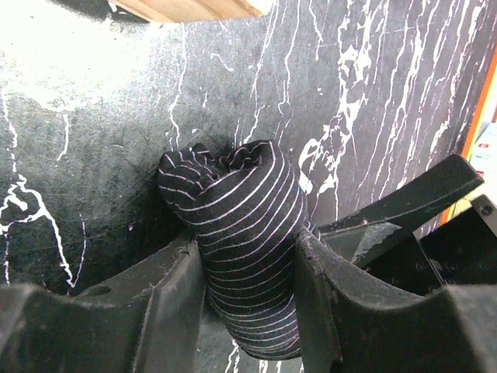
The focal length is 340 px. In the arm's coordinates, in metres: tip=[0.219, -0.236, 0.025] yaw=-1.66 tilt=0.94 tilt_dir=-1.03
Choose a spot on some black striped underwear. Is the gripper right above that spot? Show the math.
Black striped underwear: at (234, 196)
Going straight down, the gripper lands at: (222, 218)
Offset right in the picture ≈ -0.022 m, after correcting for the viewing angle (in raw pixels, the point is right of the landing spot)
Offset up in the picture ≈ 0.027 m
Picture right, in the arm's axes = (cos(yaw), sin(yaw)) = (cos(-1.66), sin(-1.66)) = (-0.089, -0.996)
Picture up, in the arm's axes = (-sin(yaw), cos(yaw)) = (0.996, -0.089)
Move = offset right · picture right + offset up · picture up = -0.022 · (-0.089, -0.996) + 0.027 · (0.996, -0.089) = (0.029, 0.020) m
Goal = tip + move = (0.219, -0.236) + (0.029, 0.020) = (0.248, -0.216) m
Length of the move = √(0.029² + 0.020²) = 0.035 m
Lined up (within 0.02 m)? 0.035 ≥ 0.02, so no
